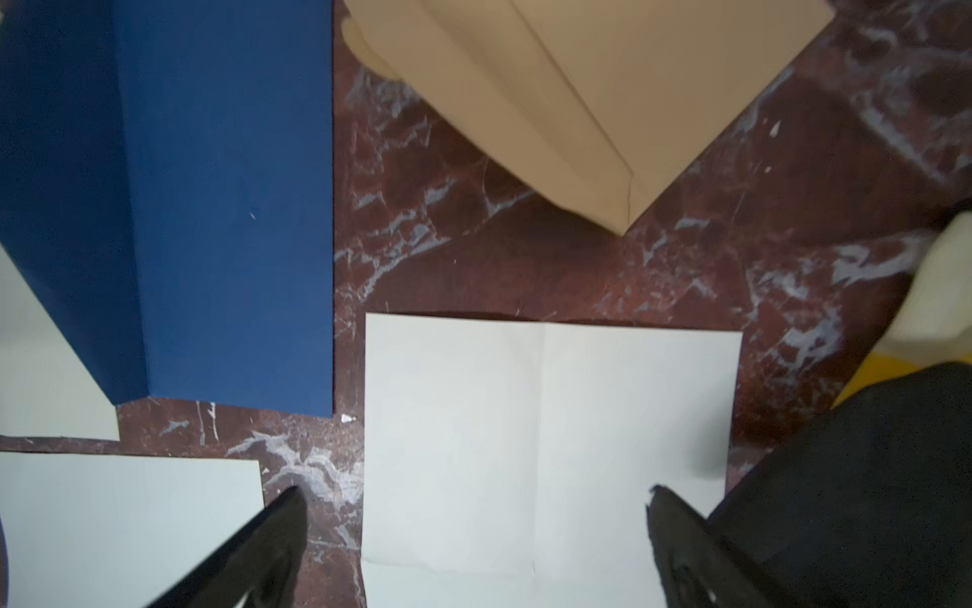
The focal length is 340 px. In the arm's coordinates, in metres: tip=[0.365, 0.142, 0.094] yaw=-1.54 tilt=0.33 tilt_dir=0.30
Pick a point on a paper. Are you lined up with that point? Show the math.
Paper: pixel (528, 427)
Where the gripper would land: (492, 386)
Error right in the image ≈ 0.019 m
Error up in the image ≈ -0.020 m
Image right, in the arm's axes = (cos(yaw), sin(yaw)) = (cos(-1.54), sin(-1.54)) = (0.031, -1.000)
Image up, in the arm's axes = (-sin(yaw), cos(yaw)) = (1.000, 0.031)
Move = error right × image right + error up × image up = 0.019 × (0.031, -1.000) + (-0.020) × (1.000, 0.031) = (-0.019, -0.020) m
Goal = tip + move = (0.365, 0.142) + (-0.019, -0.020) = (0.346, 0.122) m
Length of the move = √((-0.019)² + (-0.020)²) = 0.028 m
Lined up (within 0.02 m)? 0.028 ≥ 0.02, so no
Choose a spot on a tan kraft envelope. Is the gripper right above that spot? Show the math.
Tan kraft envelope: pixel (592, 91)
Where the gripper would land: (492, 386)
Error right in the image ≈ 0.043 m
Error up in the image ≈ 0.131 m
Image right, in the arm's axes = (cos(yaw), sin(yaw)) = (cos(-1.54), sin(-1.54)) = (0.031, -1.000)
Image up, in the arm's axes = (-sin(yaw), cos(yaw)) = (1.000, 0.031)
Move = error right × image right + error up × image up = 0.043 × (0.031, -1.000) + 0.131 × (1.000, 0.031) = (0.132, -0.039) m
Goal = tip + move = (0.365, 0.142) + (0.132, -0.039) = (0.497, 0.103) m
Length of the move = √(0.132² + (-0.039)²) = 0.138 m
Lined up (within 0.02 m)? 0.138 ≥ 0.02, so no
